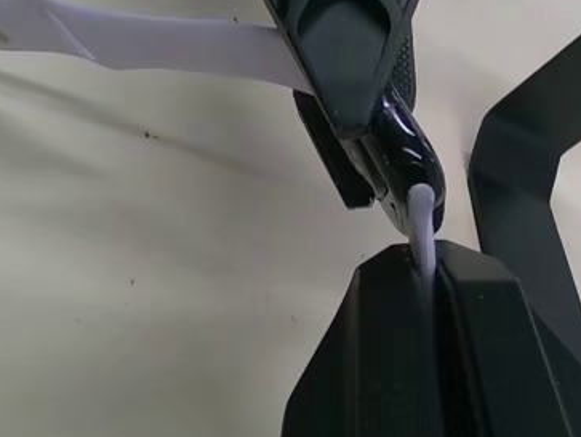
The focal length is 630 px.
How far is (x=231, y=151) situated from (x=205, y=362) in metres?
0.07

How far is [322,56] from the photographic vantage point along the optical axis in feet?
0.31

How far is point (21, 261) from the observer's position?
0.479ft

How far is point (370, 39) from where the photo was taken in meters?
0.10

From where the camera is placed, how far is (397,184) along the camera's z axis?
0.10 m

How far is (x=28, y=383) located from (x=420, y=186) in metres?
0.09

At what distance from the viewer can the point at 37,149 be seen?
164 millimetres

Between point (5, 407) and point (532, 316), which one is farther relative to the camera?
point (5, 407)

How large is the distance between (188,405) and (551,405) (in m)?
0.10

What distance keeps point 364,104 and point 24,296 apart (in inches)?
3.55

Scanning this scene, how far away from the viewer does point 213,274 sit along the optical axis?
17.1cm

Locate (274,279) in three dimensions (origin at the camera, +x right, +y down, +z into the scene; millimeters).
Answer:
(-4, 17, 180)

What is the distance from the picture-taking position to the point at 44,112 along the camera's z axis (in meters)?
0.17

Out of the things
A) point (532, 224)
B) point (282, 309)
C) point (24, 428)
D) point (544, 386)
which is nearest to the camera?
point (544, 386)

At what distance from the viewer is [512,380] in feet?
0.20

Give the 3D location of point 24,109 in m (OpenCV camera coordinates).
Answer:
(-0.068, -0.028, 0.168)

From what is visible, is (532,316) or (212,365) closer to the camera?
(532,316)

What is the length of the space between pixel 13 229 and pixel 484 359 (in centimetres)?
11.9

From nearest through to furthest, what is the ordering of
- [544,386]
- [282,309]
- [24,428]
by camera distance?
[544,386] → [24,428] → [282,309]

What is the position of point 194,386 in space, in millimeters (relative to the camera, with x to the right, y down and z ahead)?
(-22, 39, 151)

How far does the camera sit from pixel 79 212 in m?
0.16

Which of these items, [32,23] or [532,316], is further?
[32,23]

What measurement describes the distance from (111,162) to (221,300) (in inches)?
1.87
